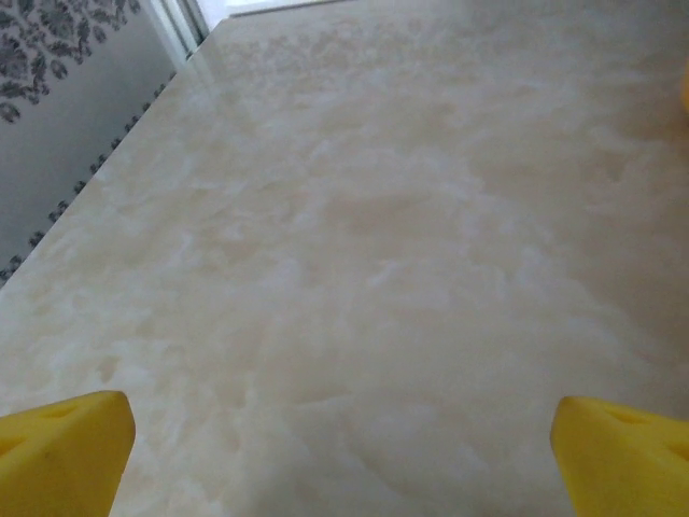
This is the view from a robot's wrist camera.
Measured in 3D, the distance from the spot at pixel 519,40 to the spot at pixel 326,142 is 15.4 cm.
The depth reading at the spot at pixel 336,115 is 28.0 cm.
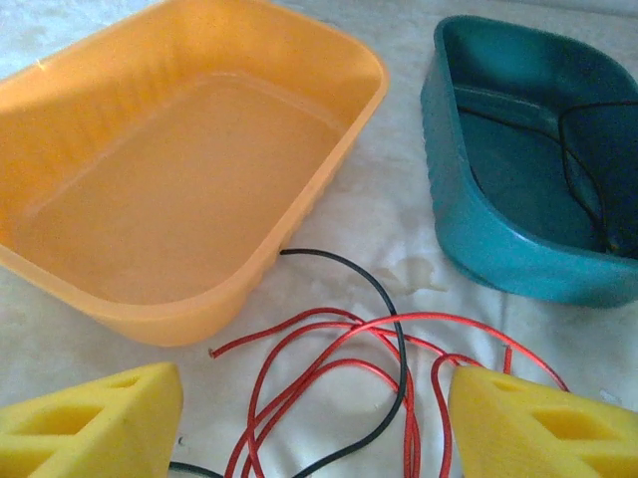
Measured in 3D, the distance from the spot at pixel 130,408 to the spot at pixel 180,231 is 17.2 cm.
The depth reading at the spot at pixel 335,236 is 25.3 cm.
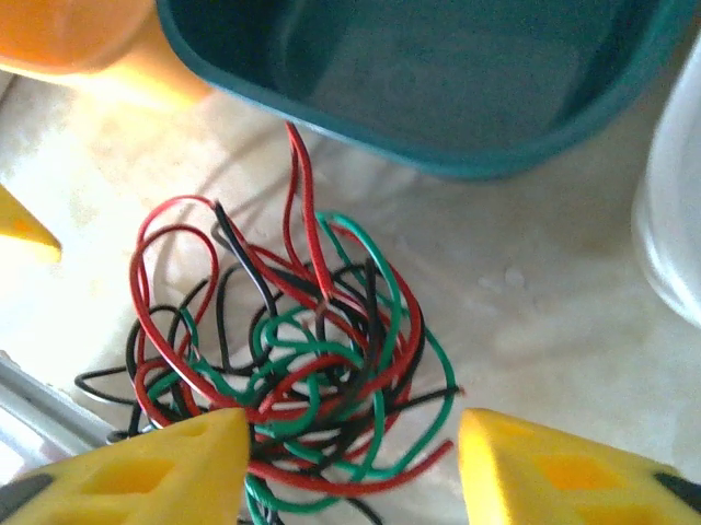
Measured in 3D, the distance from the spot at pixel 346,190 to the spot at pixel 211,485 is 14.4 cm.
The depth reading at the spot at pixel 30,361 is 25.5 cm.
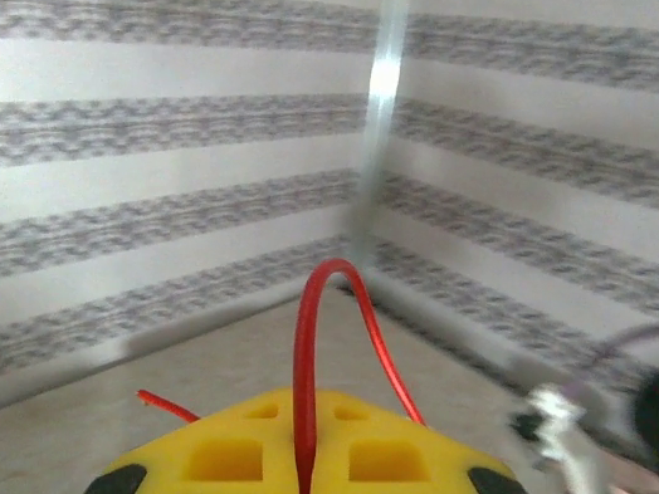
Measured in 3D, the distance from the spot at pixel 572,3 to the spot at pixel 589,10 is 2.4 cm.
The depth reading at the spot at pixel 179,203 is 69.5 cm.
